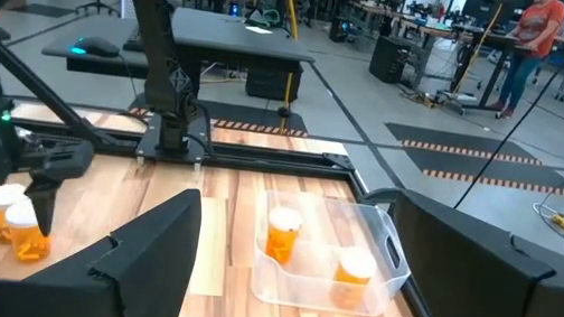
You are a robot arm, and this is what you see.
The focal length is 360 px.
Projected onto the approach axis, the distance from the fingertips to the white cap at (284,217) comes to 33.8 cm.
